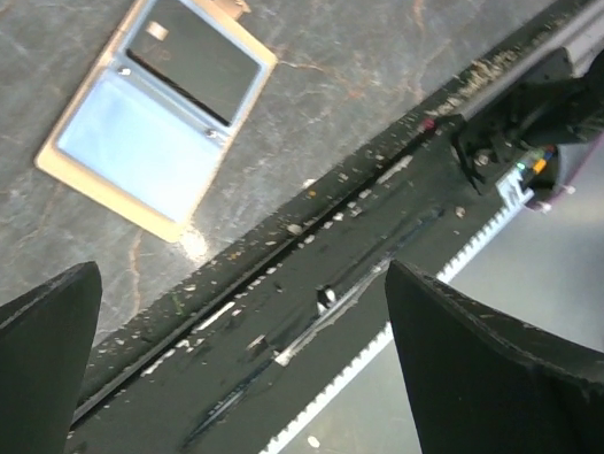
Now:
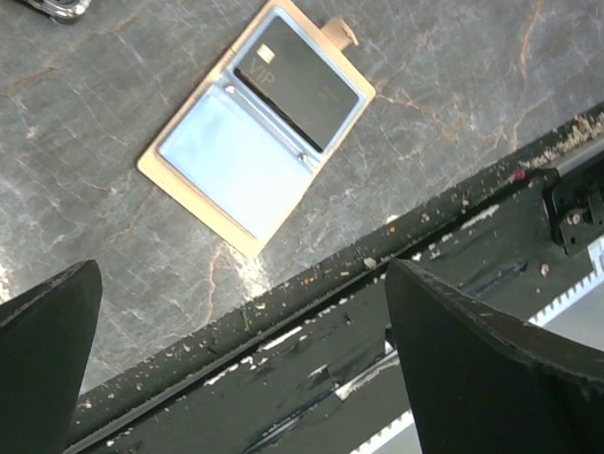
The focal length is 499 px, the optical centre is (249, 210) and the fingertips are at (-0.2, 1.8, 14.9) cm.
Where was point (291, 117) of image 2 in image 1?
[192, 94]
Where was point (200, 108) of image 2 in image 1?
[95, 95]
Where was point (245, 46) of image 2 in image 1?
[134, 25]
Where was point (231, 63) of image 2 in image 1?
[122, 45]
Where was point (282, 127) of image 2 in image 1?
[185, 105]
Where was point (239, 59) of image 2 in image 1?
[130, 39]
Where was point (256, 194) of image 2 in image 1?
[167, 177]
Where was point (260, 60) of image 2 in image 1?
[152, 38]
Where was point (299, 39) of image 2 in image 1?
[190, 13]
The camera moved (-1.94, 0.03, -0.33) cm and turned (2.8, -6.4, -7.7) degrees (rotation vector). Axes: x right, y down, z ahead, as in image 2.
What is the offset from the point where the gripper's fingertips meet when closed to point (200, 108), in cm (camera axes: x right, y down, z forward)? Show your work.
Match in image 1: (95, 95)
Lens distortion: small
Corrected for the turn = (95, 95) rotated by (-2.8, 6.4, 7.7) degrees = (170, 108)
Shift in x = 170 − 200 = -30 px
Pixels from centre = 170 − 249 = -79 px
Depth = (focal length × move right − pixels from centre × move ahead) ÷ shift = (499 × (-1.94) − (-79) × (-0.33)) ÷ (-30) = (-968.06 − 26.07) ÷ (-30) = -994.13 ÷ (-30) = 33.1 cm
Right of the camera = (x − centre x) × depth ÷ focal length = (200 − 249) × 33.1 ÷ 499 = -3.3 cm
Down from the camera = (y − centre y) × depth ÷ focal length = (108 − 210) × 33.1 ÷ 499 = -6.8 cm
Offset = (right, down, depth) − fingertips = (-3.3, -6.8, 33.1) − (-0.2, 1.8, 14.9) = (-3.1, -8.6, 18.2) cm
Would the fingertips close on that exact spot? no
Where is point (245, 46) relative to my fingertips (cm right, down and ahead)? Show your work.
Match in image 1: (134, 25)
Lens distortion: small
Corrected for the turn = (134, 25) rotated by (-2.8, 6.4, 7.7) degrees = (216, 45)
Shift in x = 216 − 245 = -29 px
Pixels from centre = 216 − 249 = -33 px
Depth = (focal length × move right − pixels from centre × move ahead) ÷ shift = (499 × (-1.94) − (-33) × (-0.33)) ÷ (-29) = (-968.06 − 10.89) ÷ (-29) = -978.95 ÷ (-29) = 33.8 cm
Right of the camera = (x − centre x) × depth ÷ focal length = (245 − 249) × 33.8 ÷ 499 = -0.3 cm
Down from the camera = (y − centre y) × depth ÷ focal length = (46 − 210) × 33.8 ÷ 499 = -11.1 cm
Offset = (right, down, depth) − fingertips = (-0.3, -11.1, 33.8) − (-0.2, 1.8, 14.9) = (-0.1, -12.9, 18.9) cm
Would the fingertips close on that exact spot? no
